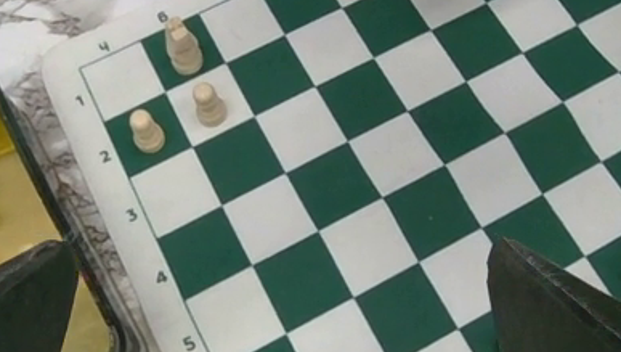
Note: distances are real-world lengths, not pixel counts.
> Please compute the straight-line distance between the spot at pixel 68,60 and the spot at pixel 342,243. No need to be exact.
187 millimeters.
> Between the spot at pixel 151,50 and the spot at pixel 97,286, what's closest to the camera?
The spot at pixel 97,286.
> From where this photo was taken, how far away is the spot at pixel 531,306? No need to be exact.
120 millimeters.
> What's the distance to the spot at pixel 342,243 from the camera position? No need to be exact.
351 millimeters.
